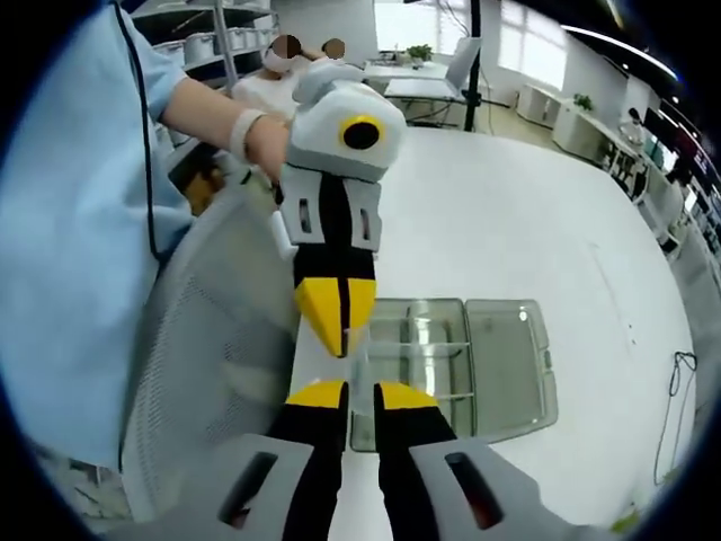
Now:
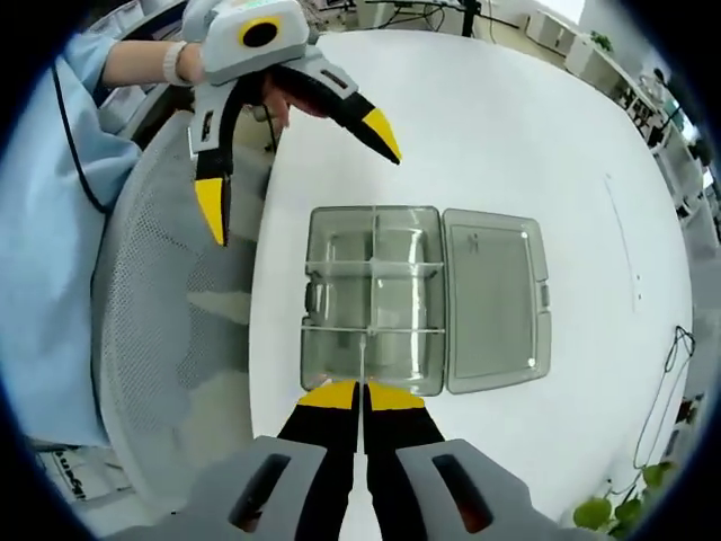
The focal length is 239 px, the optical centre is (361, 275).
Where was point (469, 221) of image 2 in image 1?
[483, 308]
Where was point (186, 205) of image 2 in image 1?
[235, 278]
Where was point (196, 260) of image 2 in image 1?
[239, 331]
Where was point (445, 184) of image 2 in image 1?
[461, 278]
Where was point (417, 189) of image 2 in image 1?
[439, 284]
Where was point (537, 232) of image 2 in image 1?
[537, 310]
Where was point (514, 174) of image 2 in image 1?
[516, 262]
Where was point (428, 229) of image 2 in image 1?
[453, 317]
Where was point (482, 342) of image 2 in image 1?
[500, 402]
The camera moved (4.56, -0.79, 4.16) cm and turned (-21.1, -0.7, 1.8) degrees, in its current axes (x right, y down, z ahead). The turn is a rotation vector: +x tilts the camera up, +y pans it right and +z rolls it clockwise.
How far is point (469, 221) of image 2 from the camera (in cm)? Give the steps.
Match in image 1: (483, 308)
Lens distortion: too large to triangulate
Depth by eye: about 20.6 cm
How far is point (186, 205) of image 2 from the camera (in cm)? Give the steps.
Match in image 1: (235, 278)
Lens distortion: too large to triangulate
Depth by eye: about 20.9 cm
